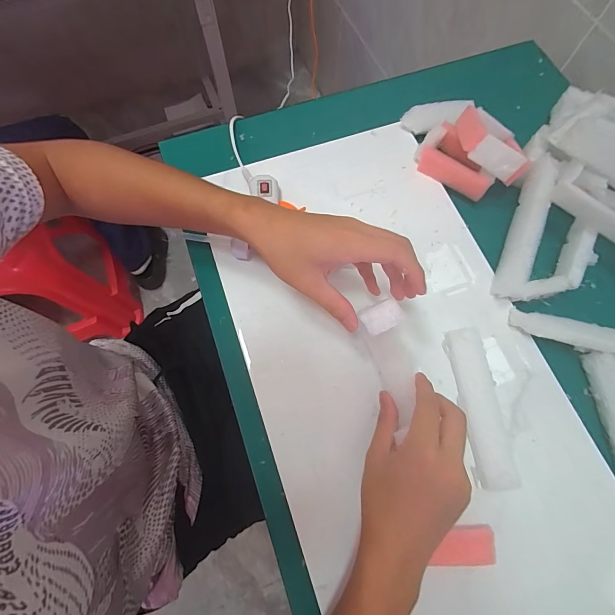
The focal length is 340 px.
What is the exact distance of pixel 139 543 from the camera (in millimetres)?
347

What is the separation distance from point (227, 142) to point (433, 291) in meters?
0.351

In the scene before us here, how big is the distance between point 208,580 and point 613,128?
126.8cm

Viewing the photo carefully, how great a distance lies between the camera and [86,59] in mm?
1360

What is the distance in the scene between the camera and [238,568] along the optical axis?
94.2 centimetres

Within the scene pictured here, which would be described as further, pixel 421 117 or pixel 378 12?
pixel 378 12

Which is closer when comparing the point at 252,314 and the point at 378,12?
the point at 252,314

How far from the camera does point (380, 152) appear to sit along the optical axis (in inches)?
17.64

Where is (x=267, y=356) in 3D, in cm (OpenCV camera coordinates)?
(-4.4, 5.3, 36.5)

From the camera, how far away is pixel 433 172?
0.426 m

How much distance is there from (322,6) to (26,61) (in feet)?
3.884

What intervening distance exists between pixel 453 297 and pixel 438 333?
0.047 m

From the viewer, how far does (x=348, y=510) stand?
1.012 ft

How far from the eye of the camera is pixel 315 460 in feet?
1.065

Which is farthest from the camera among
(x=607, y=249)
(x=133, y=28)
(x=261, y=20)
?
(x=261, y=20)

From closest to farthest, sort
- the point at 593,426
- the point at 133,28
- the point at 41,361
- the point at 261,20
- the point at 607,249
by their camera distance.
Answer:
1. the point at 41,361
2. the point at 593,426
3. the point at 607,249
4. the point at 133,28
5. the point at 261,20

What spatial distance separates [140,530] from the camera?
35.2 cm

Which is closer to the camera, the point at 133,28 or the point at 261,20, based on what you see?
the point at 133,28

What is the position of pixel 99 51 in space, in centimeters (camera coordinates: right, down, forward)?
(-82.6, -101.8, 133.4)

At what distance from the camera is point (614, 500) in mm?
315

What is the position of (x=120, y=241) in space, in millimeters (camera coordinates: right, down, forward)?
(-615, -217, 1104)

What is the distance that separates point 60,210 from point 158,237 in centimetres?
84.0

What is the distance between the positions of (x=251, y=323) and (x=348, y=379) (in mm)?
121
